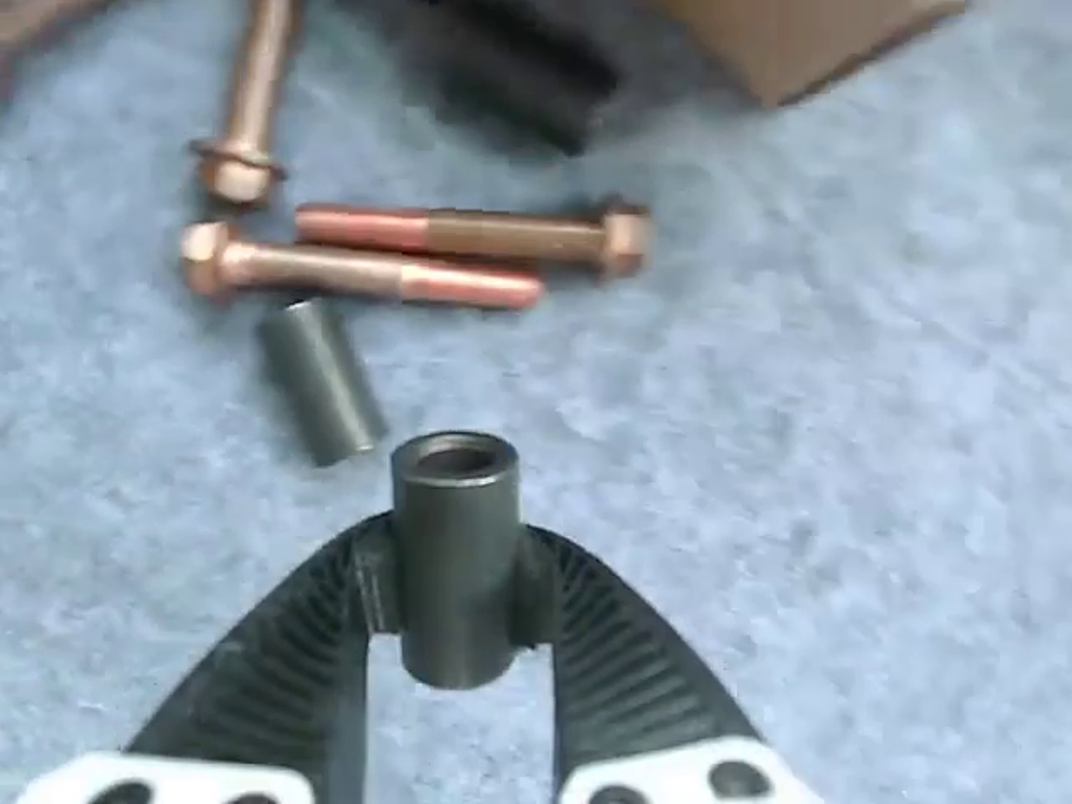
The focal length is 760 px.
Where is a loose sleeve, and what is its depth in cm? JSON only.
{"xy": [322, 379], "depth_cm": 16.8}
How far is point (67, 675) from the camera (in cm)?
18.6
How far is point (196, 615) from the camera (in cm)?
18.7
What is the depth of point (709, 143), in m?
0.182
